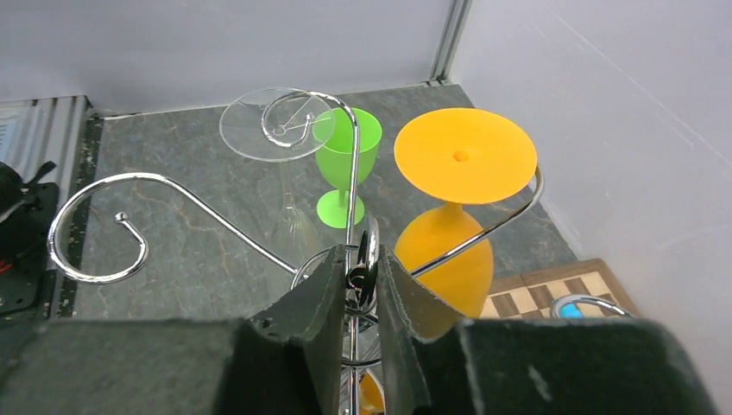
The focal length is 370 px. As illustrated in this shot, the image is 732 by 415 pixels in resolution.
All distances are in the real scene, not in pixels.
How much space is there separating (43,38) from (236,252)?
1.560 ft

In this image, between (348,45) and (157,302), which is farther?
(348,45)

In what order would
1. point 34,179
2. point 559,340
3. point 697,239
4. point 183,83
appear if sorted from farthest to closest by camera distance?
point 183,83 > point 34,179 > point 697,239 > point 559,340

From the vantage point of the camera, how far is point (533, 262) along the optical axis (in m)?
0.570

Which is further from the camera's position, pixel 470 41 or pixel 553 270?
pixel 470 41

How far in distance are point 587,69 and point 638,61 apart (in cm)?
7.3

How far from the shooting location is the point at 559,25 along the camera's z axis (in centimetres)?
55.4

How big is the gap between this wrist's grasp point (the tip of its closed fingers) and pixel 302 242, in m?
0.407

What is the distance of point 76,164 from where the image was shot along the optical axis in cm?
58.5

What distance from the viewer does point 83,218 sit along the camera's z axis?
52.9 centimetres

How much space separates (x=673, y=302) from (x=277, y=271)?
0.517 metres

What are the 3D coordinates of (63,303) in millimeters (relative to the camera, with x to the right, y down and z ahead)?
(-373, 118, 458)

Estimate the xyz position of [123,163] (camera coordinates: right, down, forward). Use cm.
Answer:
(-38.8, -7.3, 59.5)

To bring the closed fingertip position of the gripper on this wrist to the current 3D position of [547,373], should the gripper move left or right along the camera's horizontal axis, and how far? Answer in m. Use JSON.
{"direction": "right", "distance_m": 0.017}

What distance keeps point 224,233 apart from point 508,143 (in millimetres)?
445

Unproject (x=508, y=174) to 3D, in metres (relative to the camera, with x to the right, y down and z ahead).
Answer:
(0.073, -0.018, 0.187)

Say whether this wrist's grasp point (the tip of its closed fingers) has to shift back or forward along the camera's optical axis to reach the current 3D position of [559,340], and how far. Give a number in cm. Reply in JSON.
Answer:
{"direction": "back", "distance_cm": 11.7}

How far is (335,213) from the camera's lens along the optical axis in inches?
22.78

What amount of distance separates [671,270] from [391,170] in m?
0.412

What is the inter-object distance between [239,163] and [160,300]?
0.816 feet

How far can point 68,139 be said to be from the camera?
610 mm

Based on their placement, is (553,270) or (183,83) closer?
(553,270)

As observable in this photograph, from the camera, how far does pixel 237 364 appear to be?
33 mm

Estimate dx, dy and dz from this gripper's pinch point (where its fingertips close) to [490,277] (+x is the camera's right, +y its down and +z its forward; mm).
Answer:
(93, 33, 121)

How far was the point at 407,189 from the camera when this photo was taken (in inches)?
24.72

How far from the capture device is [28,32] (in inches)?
22.75

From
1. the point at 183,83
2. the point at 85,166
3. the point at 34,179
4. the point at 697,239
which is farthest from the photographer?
the point at 183,83
